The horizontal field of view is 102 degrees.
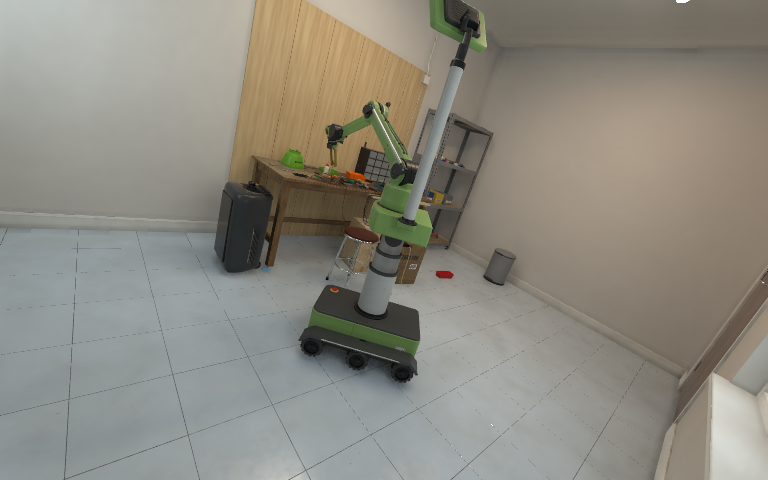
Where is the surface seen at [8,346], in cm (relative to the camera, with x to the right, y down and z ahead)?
(-141.9, 40.2, 118.8)

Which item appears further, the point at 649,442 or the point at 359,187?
the point at 359,187

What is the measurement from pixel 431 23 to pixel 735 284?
3126mm

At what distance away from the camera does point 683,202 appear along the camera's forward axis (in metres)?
2.698

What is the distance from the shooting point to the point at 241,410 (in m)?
1.229

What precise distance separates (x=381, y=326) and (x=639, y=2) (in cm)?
298.5

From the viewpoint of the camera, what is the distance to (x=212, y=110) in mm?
2271

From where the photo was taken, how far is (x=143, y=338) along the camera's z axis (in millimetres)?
1409

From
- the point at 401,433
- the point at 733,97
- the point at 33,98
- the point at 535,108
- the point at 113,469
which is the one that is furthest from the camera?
the point at 535,108

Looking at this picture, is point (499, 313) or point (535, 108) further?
point (535, 108)

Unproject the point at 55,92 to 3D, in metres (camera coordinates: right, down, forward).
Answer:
(-1.847, -0.829, 1.767)

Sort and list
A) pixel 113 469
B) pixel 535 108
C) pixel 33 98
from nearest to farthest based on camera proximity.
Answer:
1. pixel 113 469
2. pixel 33 98
3. pixel 535 108

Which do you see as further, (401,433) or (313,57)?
(313,57)

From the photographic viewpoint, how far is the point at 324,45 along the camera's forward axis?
8.375 feet

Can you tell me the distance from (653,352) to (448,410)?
2.455 metres

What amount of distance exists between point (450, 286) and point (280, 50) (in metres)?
2.481

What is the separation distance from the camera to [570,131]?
10.947 feet

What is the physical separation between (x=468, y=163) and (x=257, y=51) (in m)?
2.847

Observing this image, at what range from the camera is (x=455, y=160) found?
425.5 cm

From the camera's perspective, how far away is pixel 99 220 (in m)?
2.116

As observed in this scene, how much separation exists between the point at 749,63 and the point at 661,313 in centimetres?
208.6

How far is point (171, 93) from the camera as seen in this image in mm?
2087

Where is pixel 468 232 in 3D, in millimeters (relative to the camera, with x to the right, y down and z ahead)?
(1131, -100, 4209)
